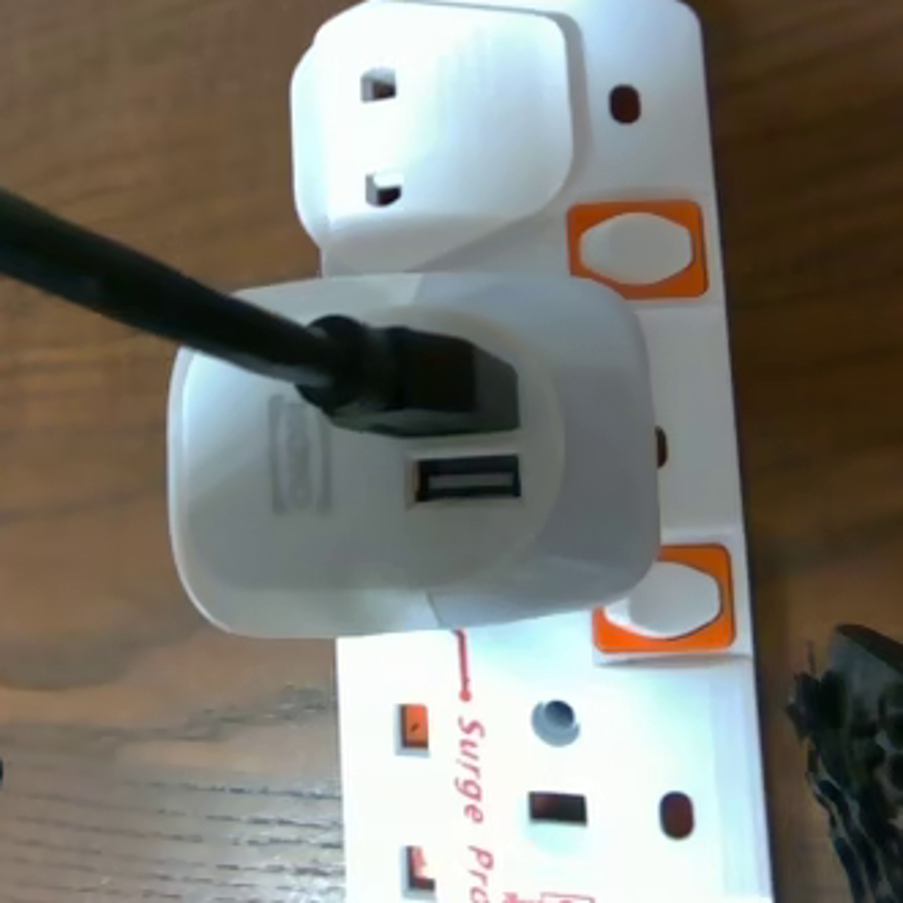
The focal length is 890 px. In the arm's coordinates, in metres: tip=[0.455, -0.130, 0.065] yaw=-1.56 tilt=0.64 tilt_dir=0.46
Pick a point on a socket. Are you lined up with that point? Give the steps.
Socket: at (585, 767)
Going straight down, the gripper lands at: (452, 665)
Offset right in the image ≈ 0.021 m
Offset up in the image ≈ -0.015 m
Image right, in the arm's axes = (cos(yaw), sin(yaw)) = (cos(-1.56), sin(-1.56)) = (0.011, -1.000)
Image up, in the arm's axes = (-sin(yaw), cos(yaw)) = (1.000, 0.011)
Move = offset right × image right + offset up × image up = 0.021 × (0.011, -1.000) + (-0.015) × (1.000, 0.011) = (-0.015, -0.021) m
New position = tip + move = (0.455, -0.130) + (-0.015, -0.021) = (0.440, -0.151) m
Distance to move = √((-0.015)² + (-0.021)²) = 0.026 m
Lined up (within 0.02 m)? 0.026 ≥ 0.02, so no
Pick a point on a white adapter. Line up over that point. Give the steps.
White adapter: at (405, 454)
Going straight down, the gripper lands at: (452, 665)
Offset right in the image ≈ 0.001 m
Offset up in the image ≈ 0.031 m
Image right, in the arm's axes = (cos(yaw), sin(yaw)) = (cos(-1.56), sin(-1.56)) = (0.011, -1.000)
Image up, in the arm's axes = (-sin(yaw), cos(yaw)) = (1.000, 0.011)
Move = offset right × image right + offset up × image up = 0.001 × (0.011, -1.000) + 0.031 × (1.000, 0.011) = (0.031, -0.001) m
New position = tip + move = (0.455, -0.130) + (0.031, -0.001) = (0.486, -0.131) m
Distance to move = √(0.031² + (-0.001)²) = 0.031 m
Lined up before moving (within 0.02 m)? 0.031 ≥ 0.02, so no
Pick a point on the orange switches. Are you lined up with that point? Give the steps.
Orange switches: at (637, 244)
Going straight down, the gripper lands at: (452, 665)
Offset right in the image ≈ 0.031 m
Offset up in the image ≈ 0.067 m
Image right, in the arm's axes = (cos(yaw), sin(yaw)) = (cos(-1.56), sin(-1.56)) = (0.011, -1.000)
Image up, in the arm's axes = (-sin(yaw), cos(yaw)) = (1.000, 0.011)
Move = offset right × image right + offset up × image up = 0.031 × (0.011, -1.000) + 0.067 × (1.000, 0.011) = (0.067, -0.030) m
New position = tip + move = (0.455, -0.130) + (0.067, -0.030) = (0.522, -0.160) m
Distance to move = √(0.067² + (-0.030)²) = 0.073 m
Lined up (within 0.02 m)? 0.073 ≥ 0.02, so no
